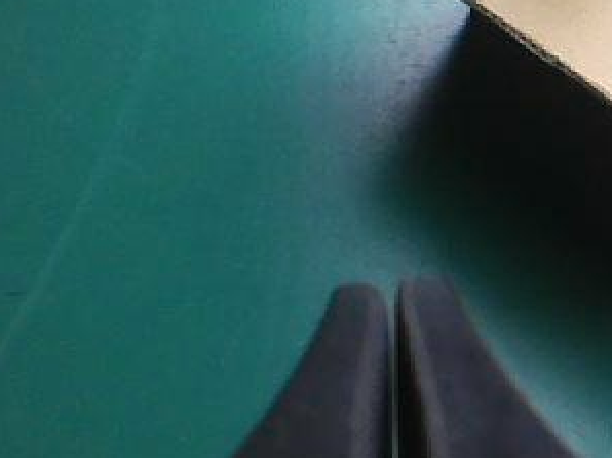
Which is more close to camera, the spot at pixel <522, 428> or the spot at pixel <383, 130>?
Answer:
The spot at pixel <522, 428>
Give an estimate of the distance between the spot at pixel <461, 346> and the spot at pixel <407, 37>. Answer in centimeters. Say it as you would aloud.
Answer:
Thirty-two centimetres
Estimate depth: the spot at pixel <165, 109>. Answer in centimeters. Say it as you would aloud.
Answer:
Forty centimetres
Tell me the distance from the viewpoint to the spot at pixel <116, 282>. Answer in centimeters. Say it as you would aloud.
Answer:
Thirty-five centimetres
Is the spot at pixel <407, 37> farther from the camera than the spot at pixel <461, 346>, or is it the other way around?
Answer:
The spot at pixel <407, 37>
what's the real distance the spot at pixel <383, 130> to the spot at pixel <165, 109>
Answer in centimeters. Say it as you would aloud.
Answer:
Nine centimetres
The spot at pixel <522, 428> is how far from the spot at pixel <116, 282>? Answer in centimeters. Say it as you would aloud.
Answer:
Twenty-seven centimetres
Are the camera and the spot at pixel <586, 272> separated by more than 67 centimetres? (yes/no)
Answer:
No
